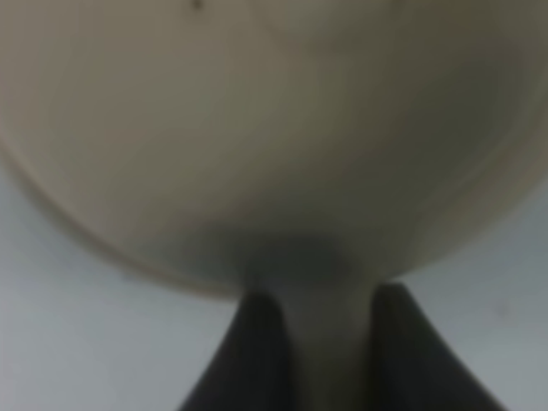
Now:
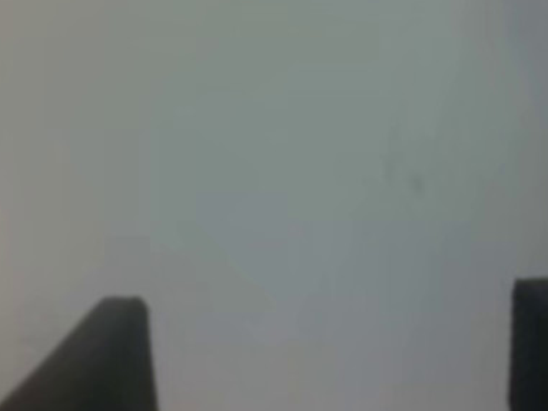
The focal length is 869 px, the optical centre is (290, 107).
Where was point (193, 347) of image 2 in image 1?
moved
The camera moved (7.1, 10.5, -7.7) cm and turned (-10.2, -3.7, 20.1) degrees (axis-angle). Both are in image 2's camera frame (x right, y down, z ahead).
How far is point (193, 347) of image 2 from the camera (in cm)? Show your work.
In image 1: it moved, so can't triangulate
Depth by eye ~ 10.0 cm
